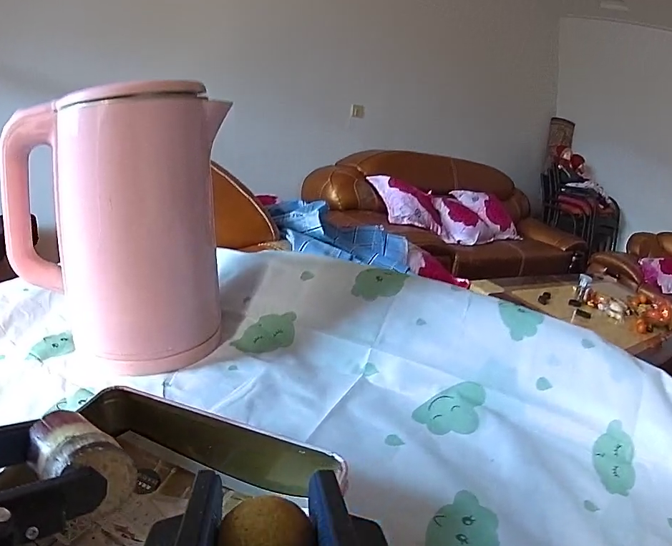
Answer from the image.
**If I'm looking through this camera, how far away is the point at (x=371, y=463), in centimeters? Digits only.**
26

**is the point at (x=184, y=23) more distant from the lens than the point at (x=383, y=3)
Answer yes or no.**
no

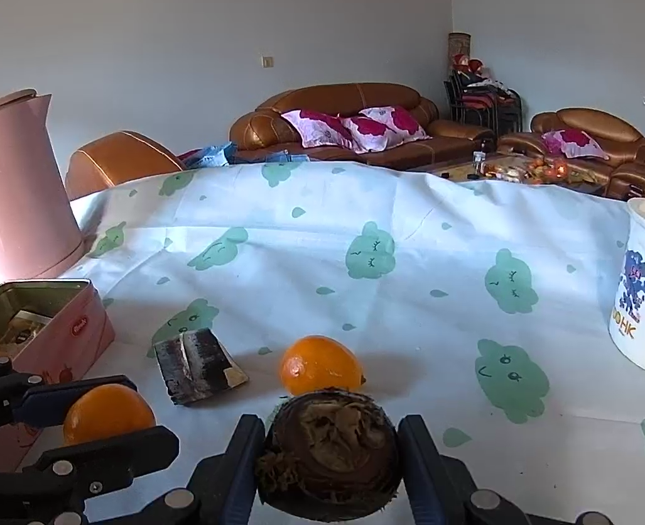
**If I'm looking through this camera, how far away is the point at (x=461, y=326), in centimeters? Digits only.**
24

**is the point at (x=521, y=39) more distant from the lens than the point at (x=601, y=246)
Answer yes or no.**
yes

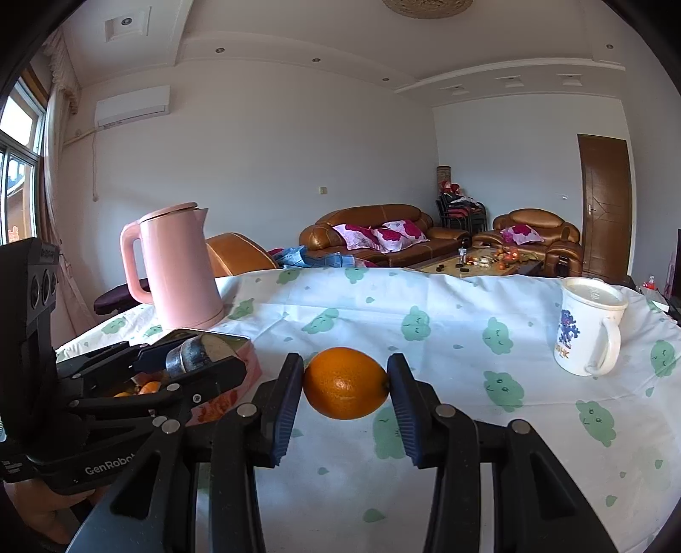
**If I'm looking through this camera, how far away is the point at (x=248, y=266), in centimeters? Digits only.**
134

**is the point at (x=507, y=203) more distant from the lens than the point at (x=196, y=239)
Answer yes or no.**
yes

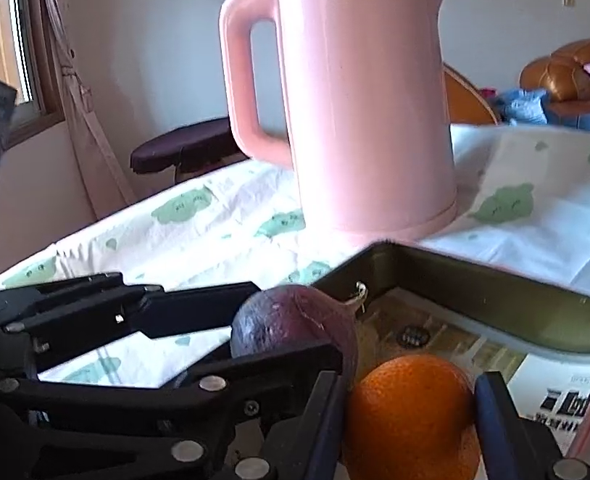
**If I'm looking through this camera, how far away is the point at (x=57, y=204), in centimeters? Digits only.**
202

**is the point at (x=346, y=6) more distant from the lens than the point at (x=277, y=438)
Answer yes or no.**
yes

